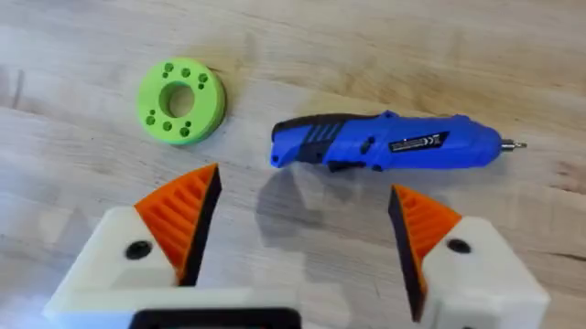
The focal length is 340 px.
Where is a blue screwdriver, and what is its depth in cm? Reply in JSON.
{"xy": [387, 141], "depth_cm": 28.7}
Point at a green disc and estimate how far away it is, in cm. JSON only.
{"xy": [178, 73], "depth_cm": 33.9}
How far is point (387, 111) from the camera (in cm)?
31.3
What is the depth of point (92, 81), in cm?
37.1
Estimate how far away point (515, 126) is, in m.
0.318
